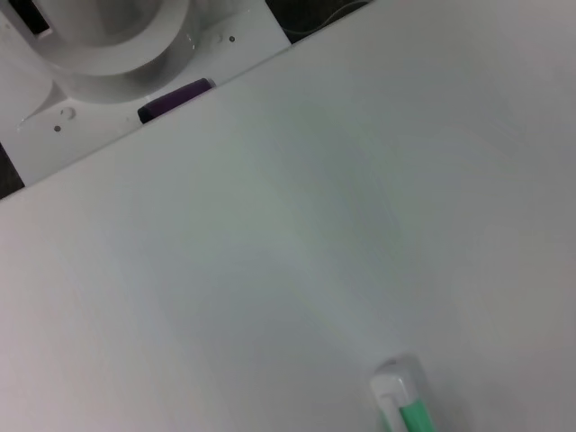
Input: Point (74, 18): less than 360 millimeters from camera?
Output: Nope
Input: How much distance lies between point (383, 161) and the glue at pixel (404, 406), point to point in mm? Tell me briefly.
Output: Straight line: 90 millimeters.
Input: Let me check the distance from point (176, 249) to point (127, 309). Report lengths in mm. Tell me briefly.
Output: About 27 millimeters, straight-line.
